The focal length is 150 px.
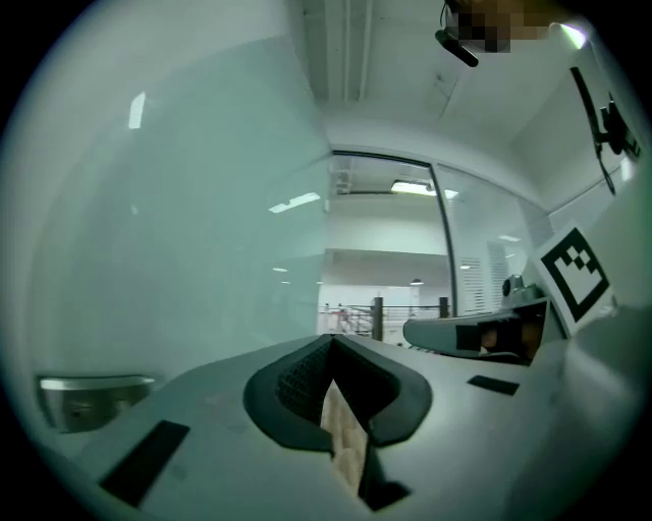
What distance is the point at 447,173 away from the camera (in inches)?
41.24

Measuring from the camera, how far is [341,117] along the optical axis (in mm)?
1231

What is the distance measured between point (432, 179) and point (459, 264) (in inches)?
28.13

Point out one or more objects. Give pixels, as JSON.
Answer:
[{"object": "handle", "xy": [93, 396]}]

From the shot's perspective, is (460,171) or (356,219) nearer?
(460,171)

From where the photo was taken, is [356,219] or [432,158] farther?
[356,219]

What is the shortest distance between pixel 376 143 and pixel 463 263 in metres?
1.17

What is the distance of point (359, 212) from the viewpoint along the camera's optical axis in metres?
2.86

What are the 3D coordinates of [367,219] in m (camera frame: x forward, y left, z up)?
(2.798, -0.718, 0.756)

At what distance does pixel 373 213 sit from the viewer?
2818 mm

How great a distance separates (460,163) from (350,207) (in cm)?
201.4

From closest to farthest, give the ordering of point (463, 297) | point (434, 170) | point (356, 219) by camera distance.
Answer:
point (463, 297), point (434, 170), point (356, 219)

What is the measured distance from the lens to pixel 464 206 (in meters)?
0.97

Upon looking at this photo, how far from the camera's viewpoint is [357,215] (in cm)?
284.4

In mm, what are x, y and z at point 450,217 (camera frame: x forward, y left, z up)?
(943, -897, 312)

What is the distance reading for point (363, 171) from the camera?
2.40m

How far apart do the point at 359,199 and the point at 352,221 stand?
50.5cm

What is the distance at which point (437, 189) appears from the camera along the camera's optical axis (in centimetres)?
101.0
